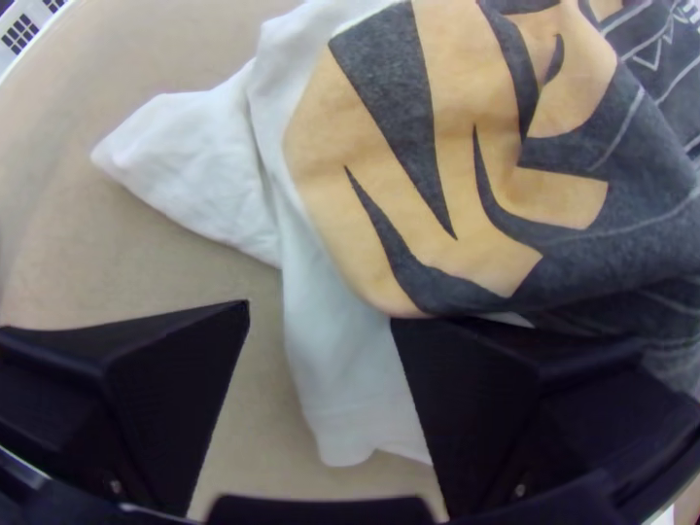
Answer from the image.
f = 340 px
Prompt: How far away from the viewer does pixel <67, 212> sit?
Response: I'd say 6.4 inches.

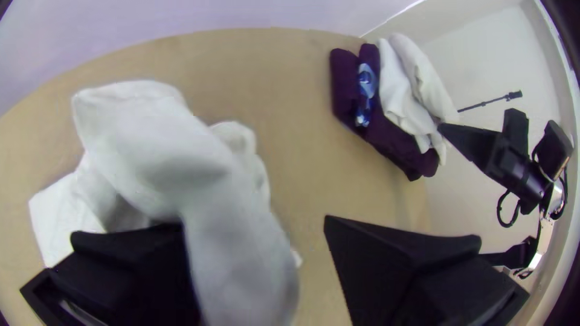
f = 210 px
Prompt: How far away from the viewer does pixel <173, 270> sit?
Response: I'd say 2.4 inches.

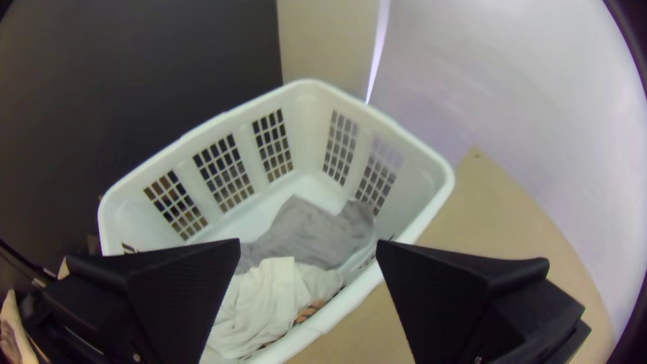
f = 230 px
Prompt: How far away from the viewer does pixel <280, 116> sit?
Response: I'd say 20.5 inches.

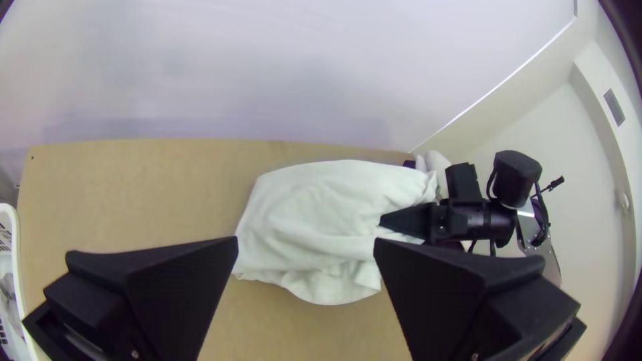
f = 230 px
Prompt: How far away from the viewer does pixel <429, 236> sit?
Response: I'd say 9.0 inches.

